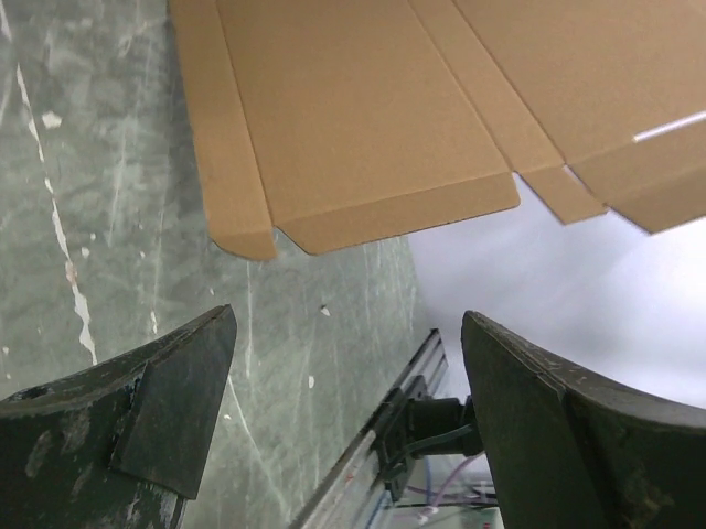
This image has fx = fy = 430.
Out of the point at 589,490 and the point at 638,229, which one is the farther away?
The farther one is the point at 638,229.
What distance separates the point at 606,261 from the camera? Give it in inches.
Roughly 26.6 inches.
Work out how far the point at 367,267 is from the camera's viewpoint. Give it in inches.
Approximately 20.7 inches.
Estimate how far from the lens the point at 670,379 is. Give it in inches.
About 26.4 inches.
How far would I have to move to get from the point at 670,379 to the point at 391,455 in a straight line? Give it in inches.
roughly 20.2 inches
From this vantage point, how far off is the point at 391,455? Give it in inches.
The camera is 17.4 inches from the point at 391,455.
